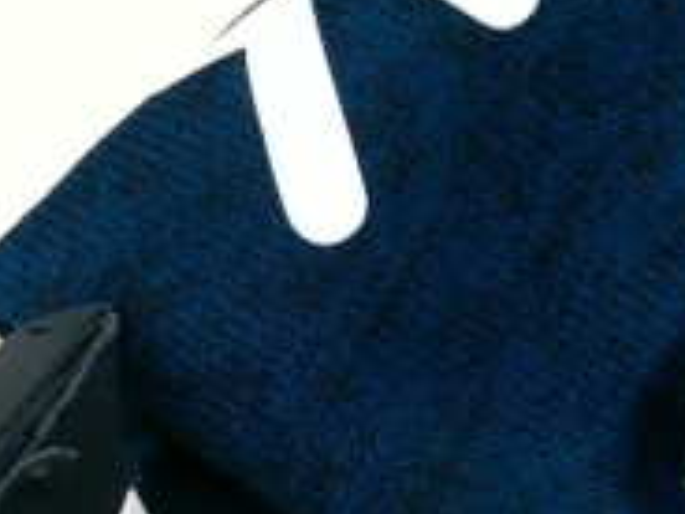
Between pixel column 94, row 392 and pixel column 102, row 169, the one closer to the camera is pixel column 94, row 392.
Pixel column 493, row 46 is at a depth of 12.0 centimeters.
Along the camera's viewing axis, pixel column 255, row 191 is 11.0 centimeters out.
